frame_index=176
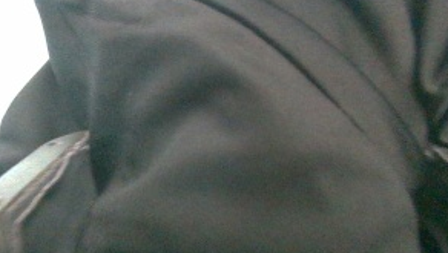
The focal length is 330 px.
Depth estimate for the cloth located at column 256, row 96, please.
0.089 m.
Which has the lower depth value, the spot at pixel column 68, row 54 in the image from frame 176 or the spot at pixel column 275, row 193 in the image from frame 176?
The spot at pixel column 275, row 193 in the image from frame 176.
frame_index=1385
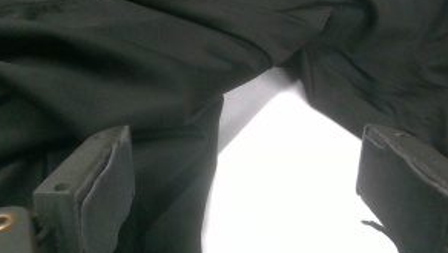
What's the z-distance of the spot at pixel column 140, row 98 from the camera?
0.166 m.
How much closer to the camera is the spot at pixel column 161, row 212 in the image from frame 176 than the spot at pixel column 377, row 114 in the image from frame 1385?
0.125 m.
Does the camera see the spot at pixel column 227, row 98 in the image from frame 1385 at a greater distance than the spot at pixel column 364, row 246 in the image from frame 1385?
Yes.
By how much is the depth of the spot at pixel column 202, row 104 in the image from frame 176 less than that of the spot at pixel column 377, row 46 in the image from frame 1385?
0.149 m.
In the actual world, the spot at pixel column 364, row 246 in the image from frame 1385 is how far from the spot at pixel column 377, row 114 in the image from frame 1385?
0.084 m.
